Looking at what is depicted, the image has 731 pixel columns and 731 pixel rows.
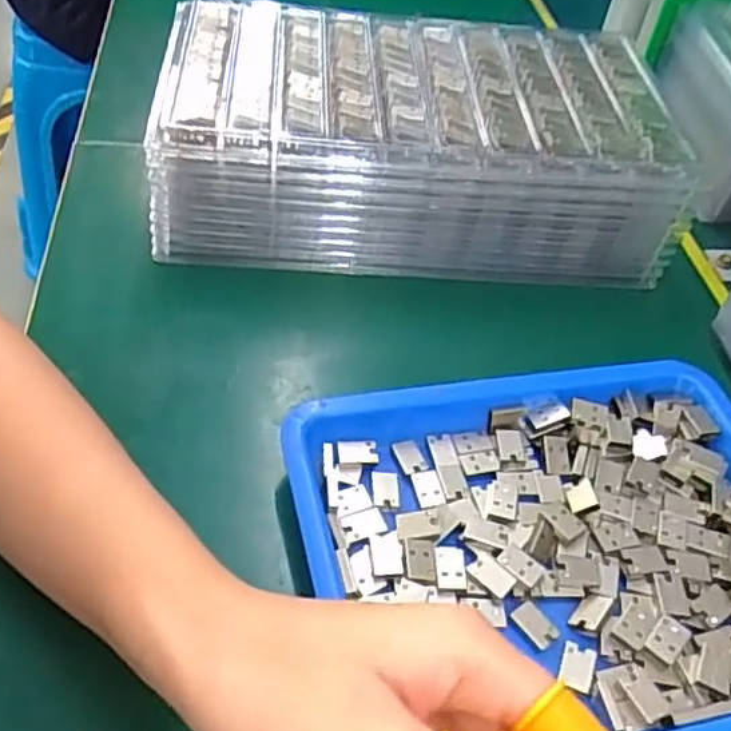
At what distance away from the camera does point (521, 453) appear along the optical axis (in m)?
0.359

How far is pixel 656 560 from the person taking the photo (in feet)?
1.067

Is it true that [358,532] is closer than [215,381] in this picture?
Yes

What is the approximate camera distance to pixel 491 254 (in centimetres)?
45.2

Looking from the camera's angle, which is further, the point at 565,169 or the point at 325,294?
the point at 325,294

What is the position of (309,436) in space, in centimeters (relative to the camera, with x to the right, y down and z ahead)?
(-2.4, 3.1, 33.6)

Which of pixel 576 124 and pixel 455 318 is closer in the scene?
pixel 576 124

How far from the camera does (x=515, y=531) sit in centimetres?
32.9

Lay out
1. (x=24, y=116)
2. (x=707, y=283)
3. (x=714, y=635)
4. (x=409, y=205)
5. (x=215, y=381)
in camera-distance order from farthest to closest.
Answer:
(x=24, y=116) → (x=707, y=283) → (x=409, y=205) → (x=215, y=381) → (x=714, y=635)

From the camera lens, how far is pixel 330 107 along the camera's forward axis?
0.422m

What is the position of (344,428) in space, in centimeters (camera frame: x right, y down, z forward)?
(-1.0, 2.8, 34.7)

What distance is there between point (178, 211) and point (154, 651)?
27.8 centimetres

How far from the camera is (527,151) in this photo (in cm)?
41.8

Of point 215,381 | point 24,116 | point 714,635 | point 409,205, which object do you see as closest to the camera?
point 714,635

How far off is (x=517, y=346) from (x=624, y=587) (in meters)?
0.193

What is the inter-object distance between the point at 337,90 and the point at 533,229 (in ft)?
0.442

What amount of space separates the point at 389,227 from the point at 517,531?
187 millimetres

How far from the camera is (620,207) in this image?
43.3cm

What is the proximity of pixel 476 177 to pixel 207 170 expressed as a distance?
0.459 ft

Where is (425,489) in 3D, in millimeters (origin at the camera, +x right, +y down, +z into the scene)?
(26, 55, 340)

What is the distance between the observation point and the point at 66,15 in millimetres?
1137

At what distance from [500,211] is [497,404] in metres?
0.125

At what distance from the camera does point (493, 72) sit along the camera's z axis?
47.3cm
